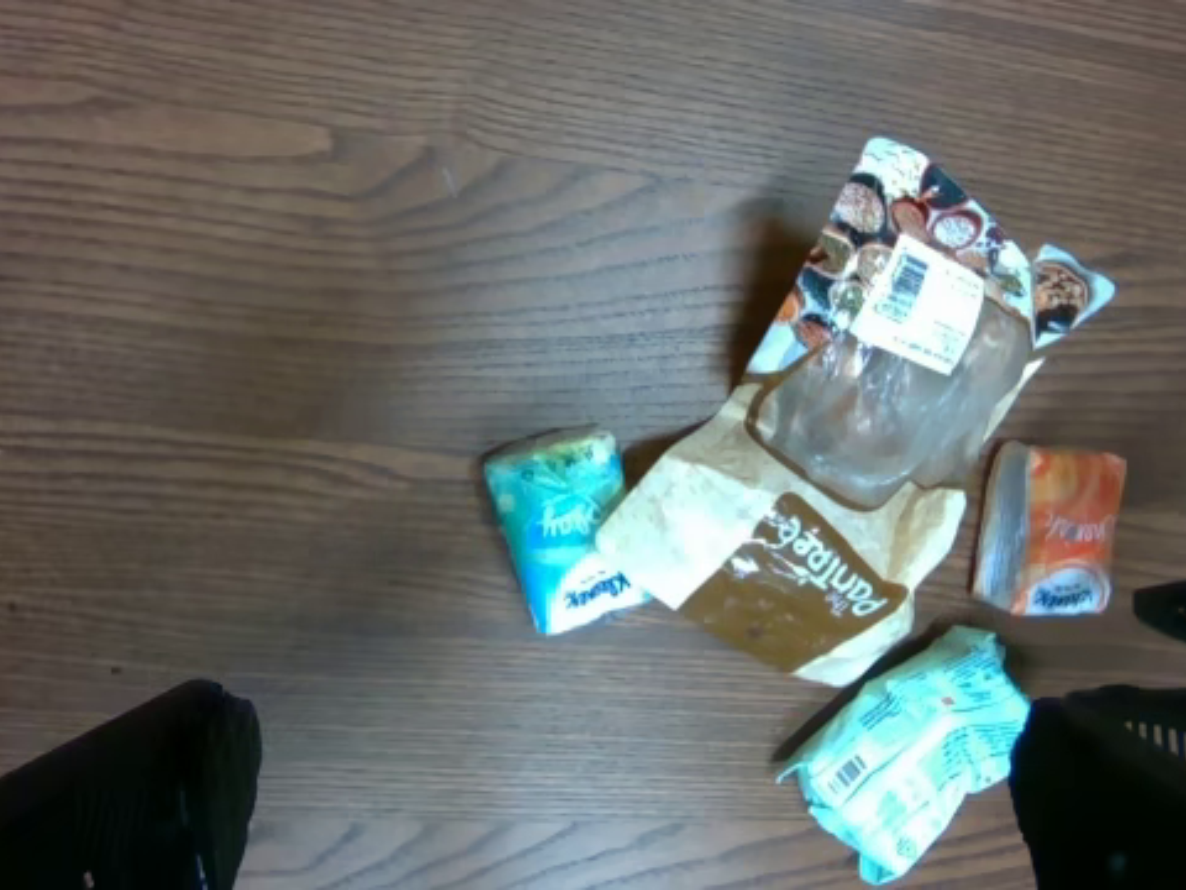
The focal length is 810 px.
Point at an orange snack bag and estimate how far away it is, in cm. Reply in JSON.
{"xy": [1051, 510], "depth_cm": 35.1}
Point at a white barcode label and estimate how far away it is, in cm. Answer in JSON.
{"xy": [912, 322], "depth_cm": 29.7}
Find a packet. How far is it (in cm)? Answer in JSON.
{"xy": [908, 752], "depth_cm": 35.9}
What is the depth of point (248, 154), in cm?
30.8
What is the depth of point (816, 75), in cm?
34.5
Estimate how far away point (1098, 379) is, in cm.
38.3
